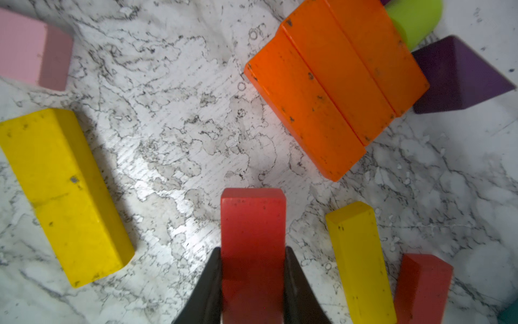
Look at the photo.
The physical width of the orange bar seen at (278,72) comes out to 3.1 centimeters.
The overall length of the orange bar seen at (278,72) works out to 8.7 centimeters.
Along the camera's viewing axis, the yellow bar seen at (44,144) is 9.3 centimeters out.
